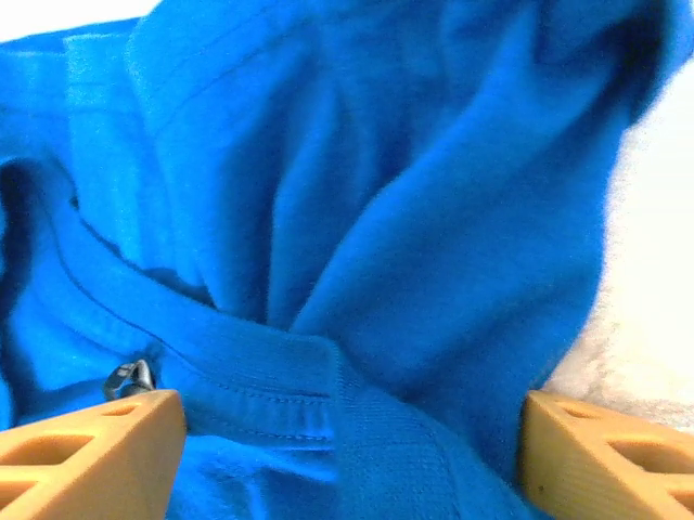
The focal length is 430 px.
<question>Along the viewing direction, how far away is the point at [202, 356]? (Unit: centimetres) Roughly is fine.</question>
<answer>11 cm.</answer>
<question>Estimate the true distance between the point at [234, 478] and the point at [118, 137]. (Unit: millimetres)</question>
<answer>92 mm.</answer>
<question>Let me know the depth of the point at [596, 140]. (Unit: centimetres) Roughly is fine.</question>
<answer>8 cm.</answer>
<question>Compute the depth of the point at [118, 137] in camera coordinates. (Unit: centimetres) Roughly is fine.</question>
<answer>11 cm.</answer>
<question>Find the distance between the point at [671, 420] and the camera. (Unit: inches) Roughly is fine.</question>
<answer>3 in.</answer>
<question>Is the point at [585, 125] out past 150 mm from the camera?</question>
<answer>No.</answer>
